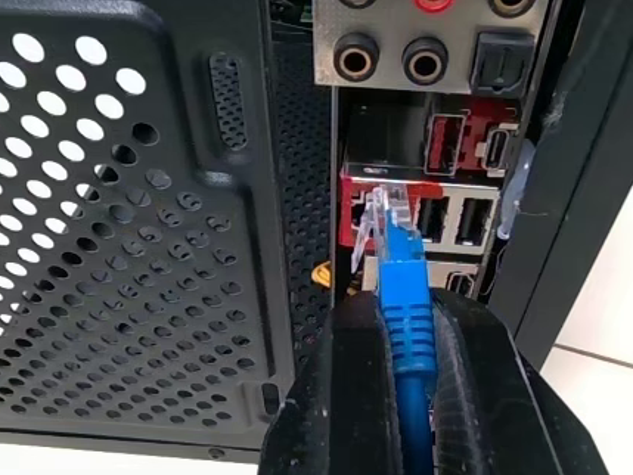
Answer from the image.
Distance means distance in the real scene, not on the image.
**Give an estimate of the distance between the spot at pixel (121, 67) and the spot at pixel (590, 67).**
From the spot at pixel (121, 67) to the spot at pixel (590, 67) it is 8.3 cm.

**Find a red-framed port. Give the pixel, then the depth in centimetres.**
(357, 199), 12.9 cm

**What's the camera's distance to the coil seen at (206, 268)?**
I'd need a view that shows the coil, and this one doesn't.

